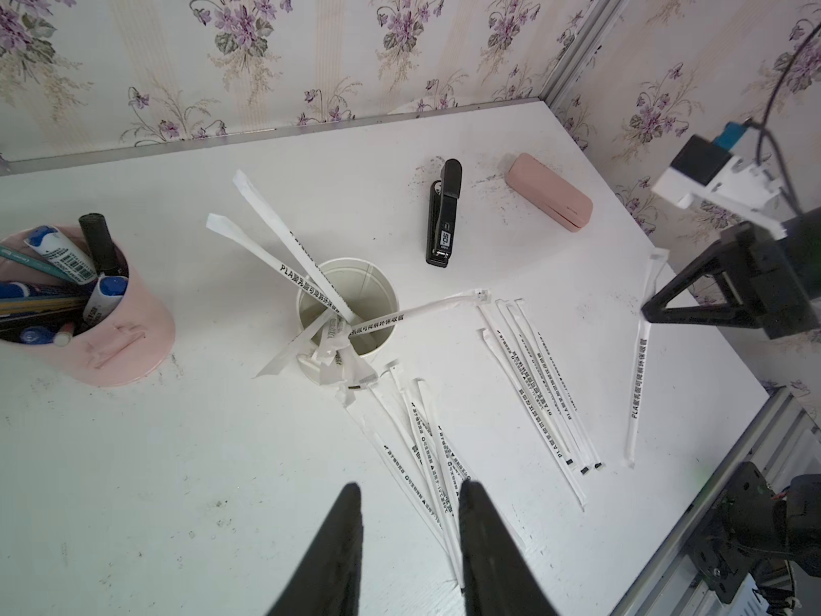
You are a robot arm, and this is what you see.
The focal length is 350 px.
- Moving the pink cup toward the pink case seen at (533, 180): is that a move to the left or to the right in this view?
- Right
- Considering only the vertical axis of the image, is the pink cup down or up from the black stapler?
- Down
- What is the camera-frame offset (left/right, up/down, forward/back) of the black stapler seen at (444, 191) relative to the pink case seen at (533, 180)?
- Left: 166 millimeters, down: 51 millimeters, back: 112 millimeters
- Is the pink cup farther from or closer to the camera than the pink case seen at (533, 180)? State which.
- Closer
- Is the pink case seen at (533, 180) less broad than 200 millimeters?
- Yes
